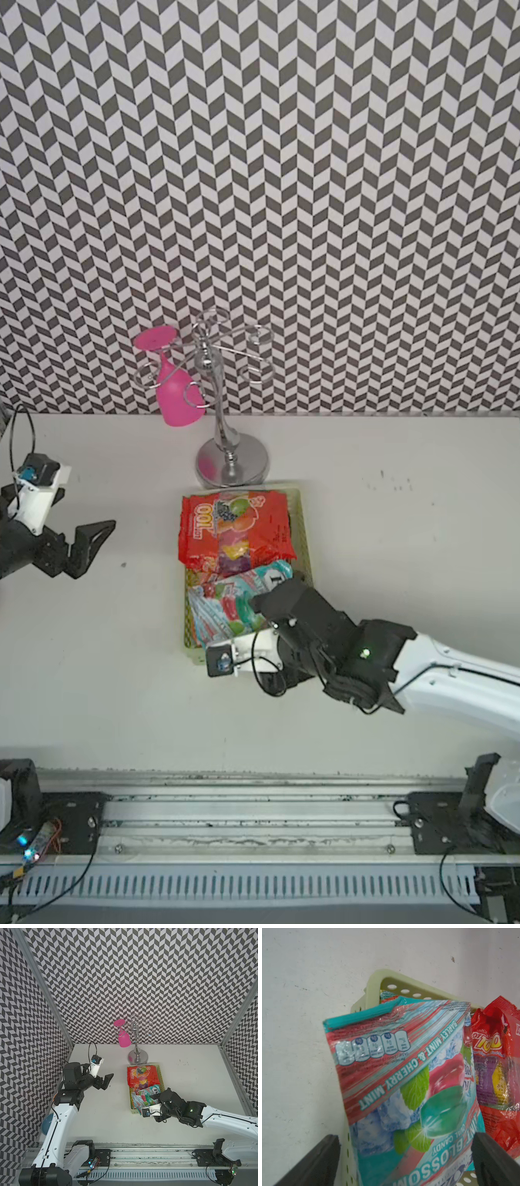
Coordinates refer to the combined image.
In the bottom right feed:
Which horizontal and vertical shift centers the end effector on the pale-green basket seen at (377, 980)? Use cm. A rough figure will do. Positive means right and up.
-1, +7
Is the gripper's aim off the red bag seen at (507, 1068) by no more than 5 centimetres?
No.
Along the gripper's pointing direction, would the red bag seen at (507, 1068) lie beyond a 20 centimetres advance?
No.
Along the tool's pointing axis, how far past the tip is the pale-green basket seen at (377, 980)? Use cm. A rough figure will do.
7
